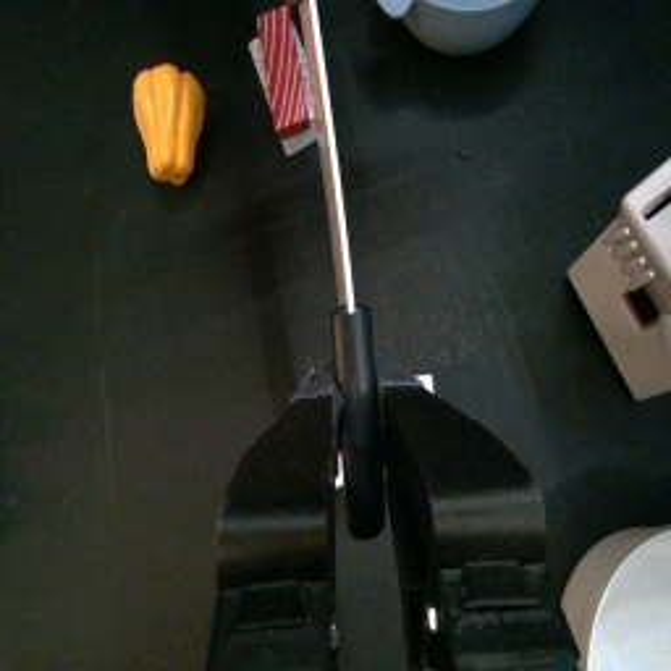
Which direction should a lid resting on the orange-yellow pepper located at (169, 103) be shifted in the image to cover the red block located at (276, 30) instead, right or left? Answer: Right
If the photo is rotated 90 degrees clockwise, which ends up farther left: the dark handle or the red block located at (276, 30)? Answer: The dark handle
In a mirror-image copy of this picture, where would the orange-yellow pepper located at (169, 103) be relative to the dark handle: left or right? Answer: Right
If the image is read out row by row starting from the top, is the orange-yellow pepper located at (169, 103) reached before the dark handle? Answer: Yes
Moving at the same steady speed straight from the camera, which could the gripper reach last, the dark handle or the red block located at (276, 30)? Answer: The red block
